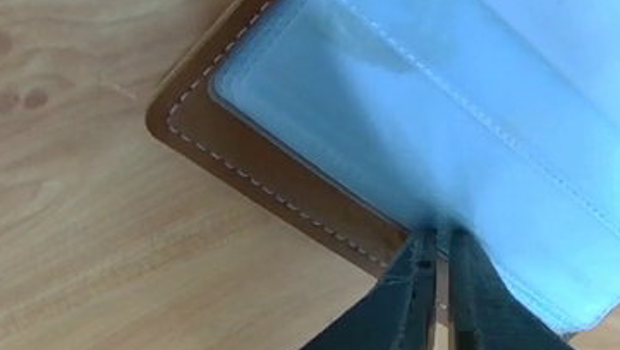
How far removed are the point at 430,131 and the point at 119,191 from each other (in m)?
0.059

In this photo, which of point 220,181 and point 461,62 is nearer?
point 461,62

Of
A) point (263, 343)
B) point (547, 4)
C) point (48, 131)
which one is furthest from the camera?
point (263, 343)

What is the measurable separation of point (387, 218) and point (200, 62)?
4.4cm

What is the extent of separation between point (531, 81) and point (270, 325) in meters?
0.076

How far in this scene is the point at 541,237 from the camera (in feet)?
0.462

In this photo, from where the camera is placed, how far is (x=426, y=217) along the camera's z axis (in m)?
0.139

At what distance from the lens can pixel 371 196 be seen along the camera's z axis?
5.39 inches

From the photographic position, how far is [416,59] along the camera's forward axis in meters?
0.122

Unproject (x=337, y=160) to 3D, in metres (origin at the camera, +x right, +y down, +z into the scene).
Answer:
(0.005, -0.003, 0.133)

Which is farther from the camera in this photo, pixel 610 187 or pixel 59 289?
pixel 59 289

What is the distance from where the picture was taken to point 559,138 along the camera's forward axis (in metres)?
0.129

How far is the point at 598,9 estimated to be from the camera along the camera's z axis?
11.6cm

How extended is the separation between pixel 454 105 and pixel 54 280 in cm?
8.5

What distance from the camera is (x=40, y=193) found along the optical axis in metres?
0.145

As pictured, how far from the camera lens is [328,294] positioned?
0.158 meters

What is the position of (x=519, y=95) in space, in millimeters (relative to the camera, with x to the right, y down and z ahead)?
(36, -14, 125)

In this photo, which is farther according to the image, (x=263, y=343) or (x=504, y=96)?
(x=263, y=343)

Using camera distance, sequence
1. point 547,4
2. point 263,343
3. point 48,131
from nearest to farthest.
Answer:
point 547,4 → point 48,131 → point 263,343

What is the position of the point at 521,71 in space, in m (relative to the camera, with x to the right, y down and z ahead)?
(0.036, -0.018, 0.122)

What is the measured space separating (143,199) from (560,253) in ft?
0.265

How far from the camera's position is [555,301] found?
14.9 centimetres
